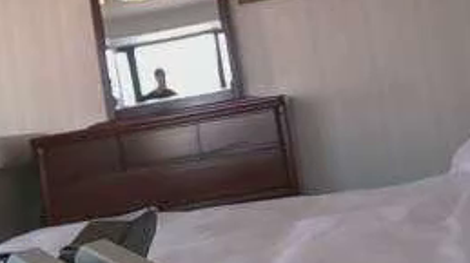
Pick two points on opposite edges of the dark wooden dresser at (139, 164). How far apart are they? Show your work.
Physical size: about 112.6 cm
Opposite edges: (40, 179), (289, 143)
Apparent size = sqrt((289 - 40)^2 + (179 - 143)^2) = 252 px
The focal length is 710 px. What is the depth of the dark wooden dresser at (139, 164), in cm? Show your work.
Distance from the camera = focal length * physical size / apparent size = 710 * 112.6 / 252 = 317.2 cm
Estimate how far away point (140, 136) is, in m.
3.137
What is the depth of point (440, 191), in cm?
122.2
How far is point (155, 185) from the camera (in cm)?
311.9
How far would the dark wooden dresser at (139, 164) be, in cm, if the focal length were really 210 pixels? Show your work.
Distance from the camera = focal length * physical size / apparent size = 210 * 112.6 / 252 = 93.8 cm
